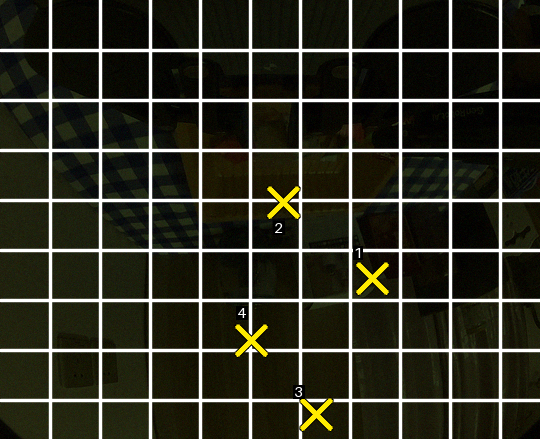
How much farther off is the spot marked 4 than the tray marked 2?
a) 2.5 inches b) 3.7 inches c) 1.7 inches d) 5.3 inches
d
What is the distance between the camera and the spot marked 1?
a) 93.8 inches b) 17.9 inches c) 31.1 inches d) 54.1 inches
b
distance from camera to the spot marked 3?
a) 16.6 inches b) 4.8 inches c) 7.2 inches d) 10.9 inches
a
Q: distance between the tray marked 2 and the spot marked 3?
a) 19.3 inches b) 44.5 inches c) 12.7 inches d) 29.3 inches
a
